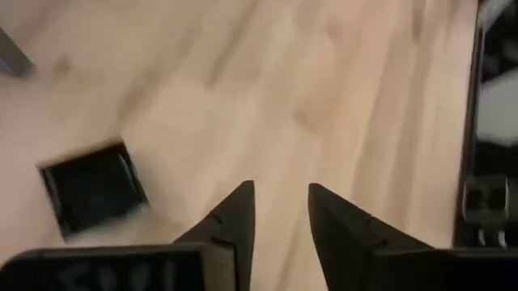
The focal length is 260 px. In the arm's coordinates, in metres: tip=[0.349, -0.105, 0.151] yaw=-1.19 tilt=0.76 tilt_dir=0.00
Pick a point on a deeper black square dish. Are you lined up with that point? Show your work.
Deeper black square dish: pixel (94, 188)
Where the gripper would land, going straight down: (215, 222)
Offset right in the picture ≈ -0.109 m
Offset up in the picture ≈ 0.024 m
Picture right, in the arm's axes = (cos(yaw), sin(yaw)) = (cos(-1.19), sin(-1.19)) = (0.372, -0.928)
Picture up, in the arm's axes = (-sin(yaw), cos(yaw)) = (0.928, 0.372)
Move = offset right · picture right + offset up · picture up = -0.109 · (0.372, -0.928) + 0.024 · (0.928, 0.372) = (-0.018, 0.110) m
Target = tip + move = (0.349, -0.105) + (-0.018, 0.110) = (0.331, 0.005) m
Distance to move = √((-0.018)² + 0.110²) = 0.111 m
Lined up (within 0.02 m)? 0.111 ≥ 0.02, so no
